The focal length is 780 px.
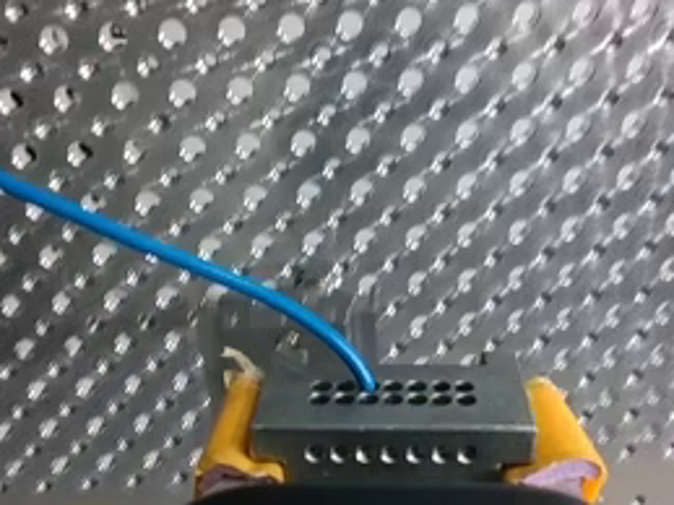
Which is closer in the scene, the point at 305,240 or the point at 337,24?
the point at 337,24

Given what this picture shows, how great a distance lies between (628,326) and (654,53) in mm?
104

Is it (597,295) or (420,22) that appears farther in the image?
(597,295)

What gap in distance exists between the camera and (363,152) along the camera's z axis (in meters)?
0.28

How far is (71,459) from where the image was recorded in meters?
0.33

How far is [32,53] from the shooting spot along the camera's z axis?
0.27 meters

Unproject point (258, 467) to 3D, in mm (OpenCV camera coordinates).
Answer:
(-10, 28, 102)

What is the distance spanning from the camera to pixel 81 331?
1.005ft

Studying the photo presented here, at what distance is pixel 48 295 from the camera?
301 mm

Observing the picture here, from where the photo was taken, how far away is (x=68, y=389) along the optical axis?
31.6 cm

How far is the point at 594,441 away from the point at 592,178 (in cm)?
11.6

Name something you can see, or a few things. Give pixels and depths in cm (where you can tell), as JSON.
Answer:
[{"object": "blue cable", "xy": [87, 219]}, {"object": "small metal holder", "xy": [219, 326], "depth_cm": 30.4}, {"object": "grey connector", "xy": [389, 407], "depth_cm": 10.2}]

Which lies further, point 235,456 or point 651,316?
point 651,316

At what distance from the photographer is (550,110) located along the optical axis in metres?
0.27

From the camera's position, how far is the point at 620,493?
1.094 ft

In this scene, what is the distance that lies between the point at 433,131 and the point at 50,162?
5.26 inches

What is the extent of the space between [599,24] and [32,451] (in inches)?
10.80

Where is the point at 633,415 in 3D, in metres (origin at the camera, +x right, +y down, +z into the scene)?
(0.124, 0.068, 0.320)
